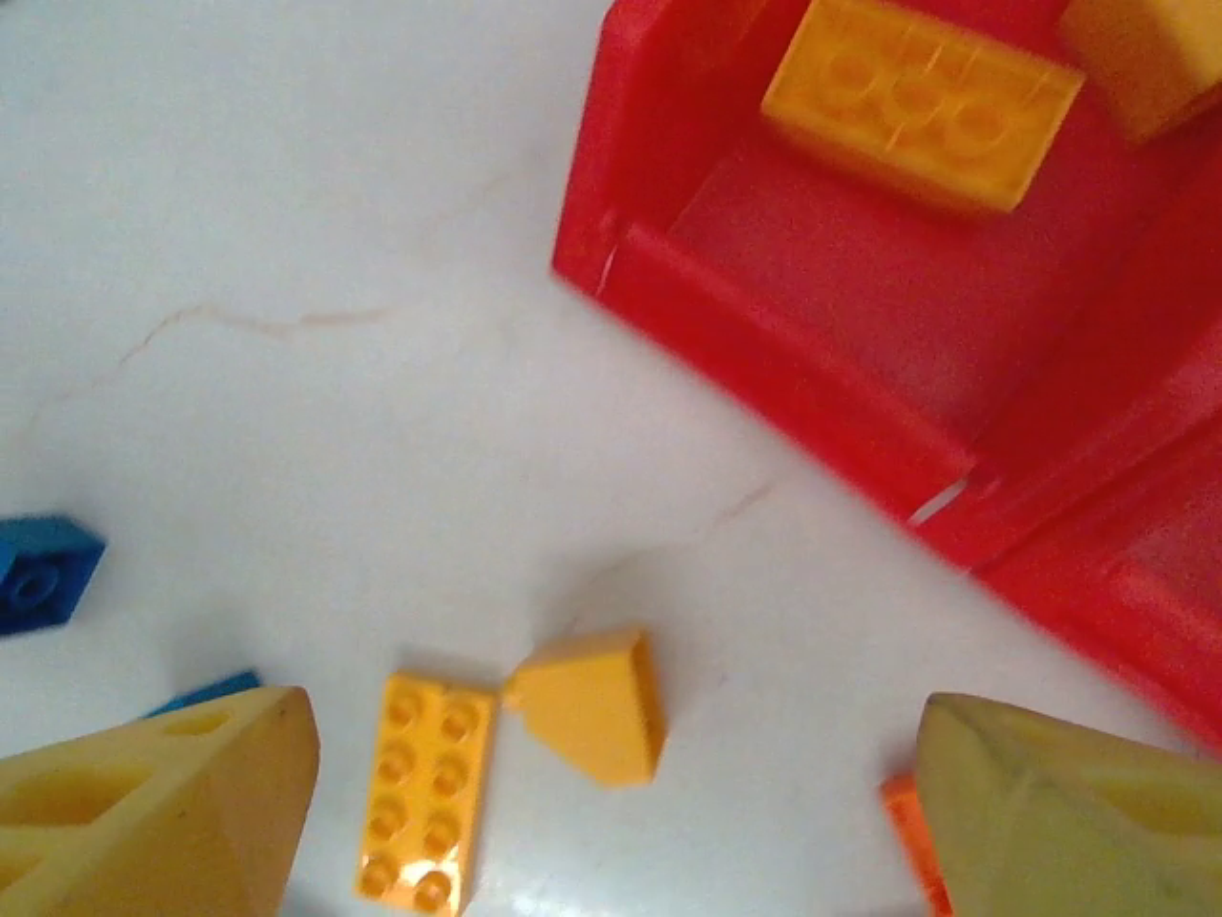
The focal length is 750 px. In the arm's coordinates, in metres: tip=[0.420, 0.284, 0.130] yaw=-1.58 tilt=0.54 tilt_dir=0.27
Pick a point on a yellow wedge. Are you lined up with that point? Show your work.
Yellow wedge: at (592, 703)
Where the gripper would land: (683, 601)
Error right in the picture ≈ -0.020 m
Error up in the picture ≈ -0.020 m
Picture right, in the arm's axes = (cos(yaw), sin(yaw)) = (cos(-1.58), sin(-1.58)) = (-0.009, -1.000)
Picture up, in the arm's axes = (-sin(yaw), cos(yaw)) = (1.000, -0.009)
Move = error right * picture right + error up * picture up = -0.020 * (-0.009, -1.000) + (-0.020) * (1.000, -0.009) = (-0.020, 0.020) m
Goal = tip + move = (0.420, 0.284) + (-0.020, 0.020) = (0.400, 0.304) m
Distance to move = sqrt((-0.020)^2 + 0.020^2) = 0.028 m
Lined up (within 0.02 m)? 0.028 >= 0.02, so no
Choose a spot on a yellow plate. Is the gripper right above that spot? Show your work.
Yellow plate: at (424, 788)
Where the gripper would land: (683, 601)
Error right in the picture ≈ -0.072 m
Error up in the picture ≈ -0.052 m
Picture right, in the arm's axes = (cos(yaw), sin(yaw)) = (cos(-1.58), sin(-1.58)) = (-0.009, -1.000)
Picture up, in the arm's axes = (-sin(yaw), cos(yaw)) = (1.000, -0.009)
Move = error right * picture right + error up * picture up = -0.072 * (-0.009, -1.000) + (-0.052) * (1.000, -0.009) = (-0.051, 0.072) m
Goal = tip + move = (0.420, 0.284) + (-0.051, 0.072) = (0.369, 0.356) m
Distance to move = sqrt((-0.051)^2 + 0.072^2) = 0.088 m
Lined up (within 0.02 m)? 0.088 >= 0.02, so no
